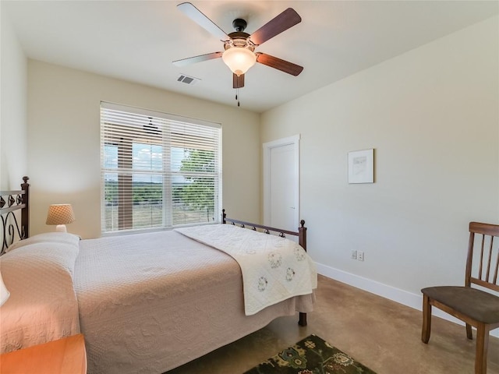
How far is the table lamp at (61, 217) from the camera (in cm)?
247.3
